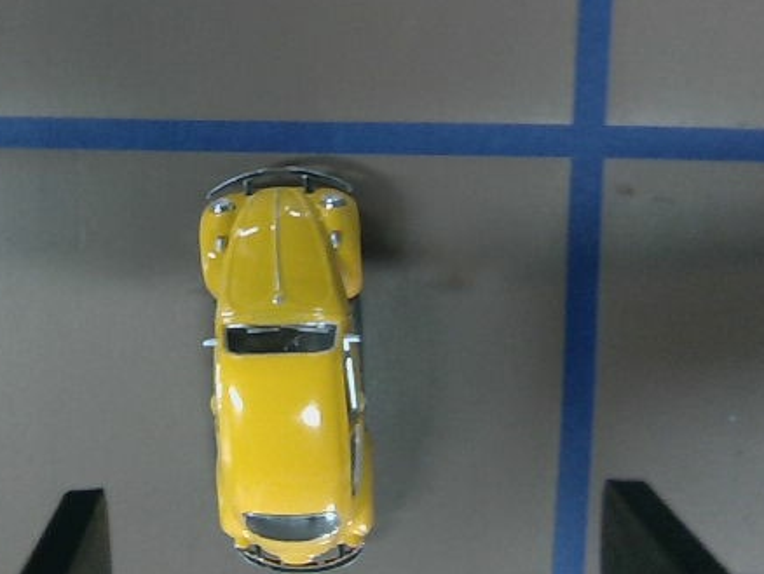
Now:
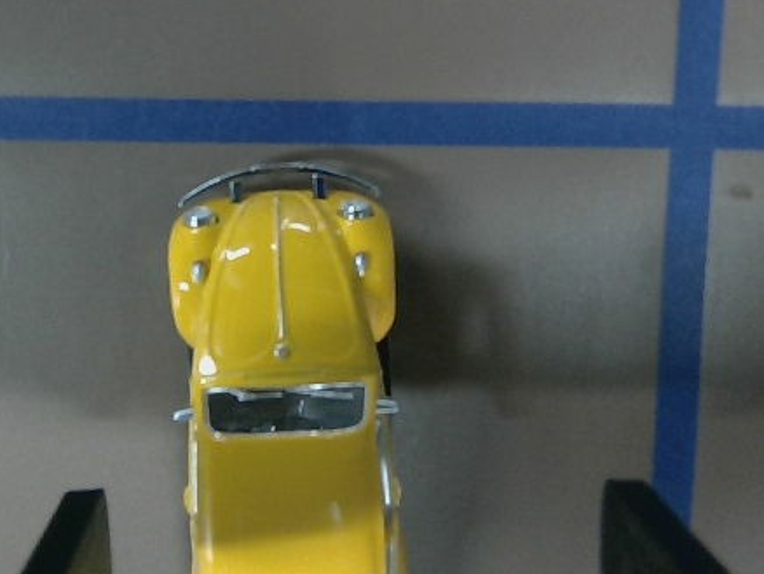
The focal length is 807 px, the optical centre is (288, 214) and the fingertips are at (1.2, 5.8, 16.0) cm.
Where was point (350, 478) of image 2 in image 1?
[325, 387]
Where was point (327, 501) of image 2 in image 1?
[309, 402]
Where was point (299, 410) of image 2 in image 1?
[290, 340]
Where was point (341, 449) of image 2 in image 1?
[318, 366]
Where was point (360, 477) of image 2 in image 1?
[332, 386]
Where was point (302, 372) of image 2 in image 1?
[292, 314]
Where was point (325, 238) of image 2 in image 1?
[310, 221]
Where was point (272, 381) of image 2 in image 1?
[272, 320]
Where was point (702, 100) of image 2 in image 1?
[594, 121]
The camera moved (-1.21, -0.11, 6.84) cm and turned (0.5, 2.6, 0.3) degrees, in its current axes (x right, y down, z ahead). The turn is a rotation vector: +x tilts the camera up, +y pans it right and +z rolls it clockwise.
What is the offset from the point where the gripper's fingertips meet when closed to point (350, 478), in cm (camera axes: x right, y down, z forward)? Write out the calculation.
Match in image 1: (325, 387)
Lens distortion: small
With the camera's turn undone = (325, 387) rotated by (-0.5, -2.6, -0.3) degrees = (289, 394)
Disparity in y = 394 - 478 = -84 px
Pixels from centre = 394 - 214 = 180 px
Depth = (focal length * move down - pixels from centre * move ahead) / disparity = (807 * (-0.11) - 180 * 6.84) / (-84) = (-88.77 - 1231.2) / (-84) = -1319.97 / (-84) = 15.7 cm
Right of the camera = (x - centre x) * depth / focal length = (350 - 288) * 15.7 / 807 = 1.2 cm
Down from the camera = (y - centre y) * depth / focal length = (478 - 214) * 15.7 / 807 = 5.1 cm
Offset = (right, down, depth) - fingertips = (1.2, 5.1, 15.7) - (1.2, 5.8, 16.0) = (0.0, -0.7, -0.3) cm
Would the fingertips close on that exact spot? yes
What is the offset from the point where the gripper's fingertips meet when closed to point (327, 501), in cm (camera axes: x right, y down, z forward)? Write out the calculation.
Match in image 1: (309, 402)
Lens distortion: small
With the camera's turn undone = (309, 402) rotated by (-0.5, -2.6, -0.3) degrees = (273, 409)
Disparity in y = 409 - 501 = -92 px
Pixels from centre = 409 - 214 = 195 px
Depth = (focal length * move down - pixels from centre * move ahead) / disparity = (807 * (-0.11) - 195 * 6.84) / (-92) = (-88.77 - 1333.8) / (-92) = -1422.57 / (-92) = 15.5 cm
Right of the camera = (x - centre x) * depth / focal length = (327 - 288) * 15.5 / 807 = 0.7 cm
Down from the camera = (y - centre y) * depth / focal length = (501 - 214) * 15.5 / 807 = 5.5 cm
Offset = (right, down, depth) - fingertips = (0.7, 5.5, 15.5) - (1.2, 5.8, 16.0) = (-0.5, -0.3, -0.5) cm
Would the fingertips close on that exact spot? yes
